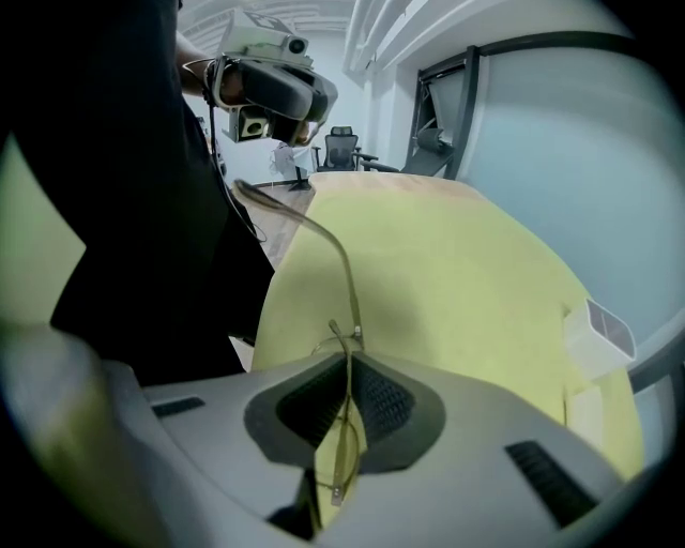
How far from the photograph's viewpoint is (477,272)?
8.98 inches

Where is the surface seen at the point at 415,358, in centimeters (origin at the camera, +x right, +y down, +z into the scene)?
(6.8, 8.7, 14.3)

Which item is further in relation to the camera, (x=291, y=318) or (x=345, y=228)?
(x=345, y=228)

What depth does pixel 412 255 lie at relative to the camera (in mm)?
253

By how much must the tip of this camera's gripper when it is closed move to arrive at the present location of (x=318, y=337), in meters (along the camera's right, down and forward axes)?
(-0.023, 0.016, 0.051)

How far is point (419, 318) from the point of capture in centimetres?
17.4

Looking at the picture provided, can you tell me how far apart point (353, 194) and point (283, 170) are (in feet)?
7.972

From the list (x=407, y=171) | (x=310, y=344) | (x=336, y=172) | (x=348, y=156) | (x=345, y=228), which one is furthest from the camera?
(x=348, y=156)

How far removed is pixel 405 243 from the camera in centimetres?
27.4

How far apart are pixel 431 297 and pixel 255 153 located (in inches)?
127.52

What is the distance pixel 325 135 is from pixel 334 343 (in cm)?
283.9

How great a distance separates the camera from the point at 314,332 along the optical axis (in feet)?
0.532

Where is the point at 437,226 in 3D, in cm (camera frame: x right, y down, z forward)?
(20.0, -10.0, 32.6)

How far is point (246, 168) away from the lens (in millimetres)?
2295

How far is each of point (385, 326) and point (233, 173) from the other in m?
3.510

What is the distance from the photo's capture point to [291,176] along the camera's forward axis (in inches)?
98.39

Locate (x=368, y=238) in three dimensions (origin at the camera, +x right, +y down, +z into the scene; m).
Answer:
(0.038, -0.059, 0.282)

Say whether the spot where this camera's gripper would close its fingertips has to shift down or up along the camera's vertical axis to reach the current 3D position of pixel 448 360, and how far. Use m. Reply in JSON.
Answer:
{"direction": "down", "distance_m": 0.039}

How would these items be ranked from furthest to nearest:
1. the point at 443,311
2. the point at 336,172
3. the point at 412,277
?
the point at 336,172 > the point at 412,277 > the point at 443,311

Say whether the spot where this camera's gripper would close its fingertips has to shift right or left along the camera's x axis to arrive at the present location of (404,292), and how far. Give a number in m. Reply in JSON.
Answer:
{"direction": "right", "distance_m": 0.080}

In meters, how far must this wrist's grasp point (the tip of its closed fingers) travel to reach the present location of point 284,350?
0.075

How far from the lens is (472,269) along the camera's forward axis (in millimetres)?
234

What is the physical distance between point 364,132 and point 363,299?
2862 millimetres

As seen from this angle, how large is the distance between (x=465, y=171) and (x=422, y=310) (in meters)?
1.426

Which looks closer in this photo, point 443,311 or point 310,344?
point 310,344

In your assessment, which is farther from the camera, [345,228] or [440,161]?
[440,161]

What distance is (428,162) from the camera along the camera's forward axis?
956 millimetres
